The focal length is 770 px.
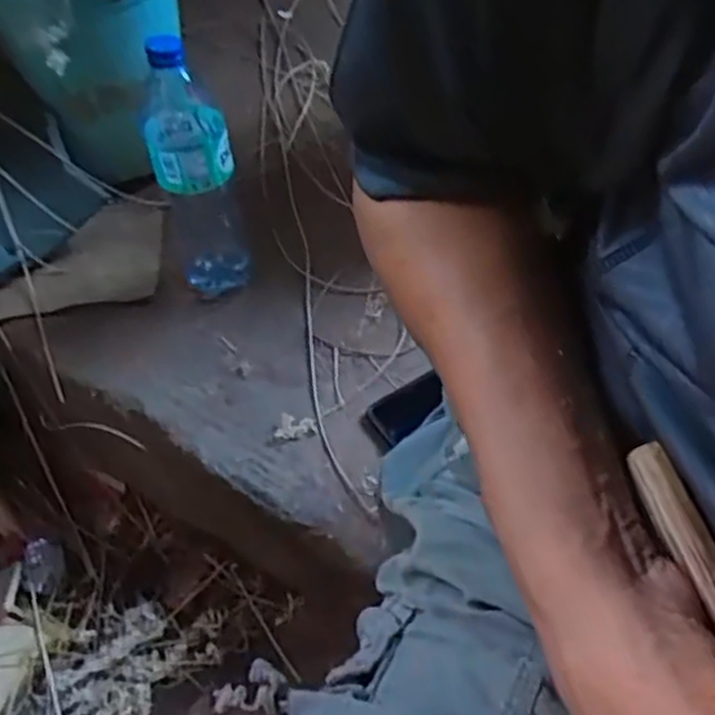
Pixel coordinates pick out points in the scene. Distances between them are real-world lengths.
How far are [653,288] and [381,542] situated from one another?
1.404 ft

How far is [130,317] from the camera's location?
0.837m

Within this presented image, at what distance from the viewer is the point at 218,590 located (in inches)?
31.42

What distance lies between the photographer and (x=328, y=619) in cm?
71.1

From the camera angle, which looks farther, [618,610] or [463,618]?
[463,618]

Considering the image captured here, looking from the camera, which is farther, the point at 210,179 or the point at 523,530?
the point at 210,179

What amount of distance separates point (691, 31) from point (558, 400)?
13.8cm

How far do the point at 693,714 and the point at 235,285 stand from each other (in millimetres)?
701

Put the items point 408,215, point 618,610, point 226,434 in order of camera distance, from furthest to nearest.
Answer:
point 226,434 > point 408,215 > point 618,610

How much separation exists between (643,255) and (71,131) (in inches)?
30.17

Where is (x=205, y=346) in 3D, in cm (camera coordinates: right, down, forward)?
(-15.7, -1.1, 79.9)

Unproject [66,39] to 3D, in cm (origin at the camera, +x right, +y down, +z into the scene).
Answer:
(-28.7, -31.4, 77.1)

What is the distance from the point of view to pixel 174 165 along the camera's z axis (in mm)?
704

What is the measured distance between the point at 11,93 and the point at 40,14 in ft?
0.303

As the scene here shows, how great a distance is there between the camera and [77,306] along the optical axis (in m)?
0.849

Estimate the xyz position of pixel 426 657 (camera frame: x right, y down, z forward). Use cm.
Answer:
(2.9, 12.7, 32.7)

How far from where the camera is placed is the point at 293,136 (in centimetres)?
102.7

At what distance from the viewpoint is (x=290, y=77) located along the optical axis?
1.137 m

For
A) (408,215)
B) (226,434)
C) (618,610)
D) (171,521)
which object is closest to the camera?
(618,610)

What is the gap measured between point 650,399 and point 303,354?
544 mm

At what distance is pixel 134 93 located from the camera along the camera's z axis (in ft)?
2.803

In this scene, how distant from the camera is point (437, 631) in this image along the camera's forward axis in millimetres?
331

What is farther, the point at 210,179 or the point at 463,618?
the point at 210,179
